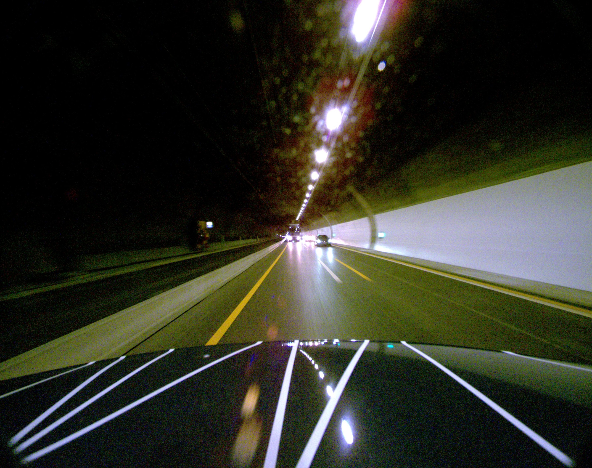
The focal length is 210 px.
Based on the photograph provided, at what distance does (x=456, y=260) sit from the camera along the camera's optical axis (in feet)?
28.9

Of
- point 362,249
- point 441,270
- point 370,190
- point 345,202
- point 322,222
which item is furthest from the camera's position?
point 322,222

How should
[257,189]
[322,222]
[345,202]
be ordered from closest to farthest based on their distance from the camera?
[345,202]
[257,189]
[322,222]

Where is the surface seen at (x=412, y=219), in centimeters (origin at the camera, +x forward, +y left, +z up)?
(1225, -681, 102)

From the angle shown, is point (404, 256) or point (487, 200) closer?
point (487, 200)

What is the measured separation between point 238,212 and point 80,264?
22.0m

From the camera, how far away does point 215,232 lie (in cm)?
2544

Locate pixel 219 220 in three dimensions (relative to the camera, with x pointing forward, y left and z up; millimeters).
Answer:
(25957, 9733, 1917)

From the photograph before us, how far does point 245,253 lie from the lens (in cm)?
1928

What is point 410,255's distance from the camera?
1234cm

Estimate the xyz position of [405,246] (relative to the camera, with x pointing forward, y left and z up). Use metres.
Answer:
(13.11, -6.84, -0.67)

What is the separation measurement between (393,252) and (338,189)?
9030mm

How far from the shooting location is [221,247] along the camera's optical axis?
1053 inches

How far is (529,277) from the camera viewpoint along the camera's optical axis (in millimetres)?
6248

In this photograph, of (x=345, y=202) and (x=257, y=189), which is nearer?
(x=345, y=202)

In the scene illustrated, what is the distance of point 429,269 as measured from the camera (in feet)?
28.5

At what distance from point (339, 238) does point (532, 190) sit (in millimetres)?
26817

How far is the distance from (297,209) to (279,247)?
2635 cm

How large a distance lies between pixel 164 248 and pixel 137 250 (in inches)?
99.6

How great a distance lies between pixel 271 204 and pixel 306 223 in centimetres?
3323

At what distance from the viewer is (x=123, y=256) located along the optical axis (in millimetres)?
11691

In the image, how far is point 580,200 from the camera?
4998mm

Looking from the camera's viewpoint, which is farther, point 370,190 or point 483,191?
point 370,190
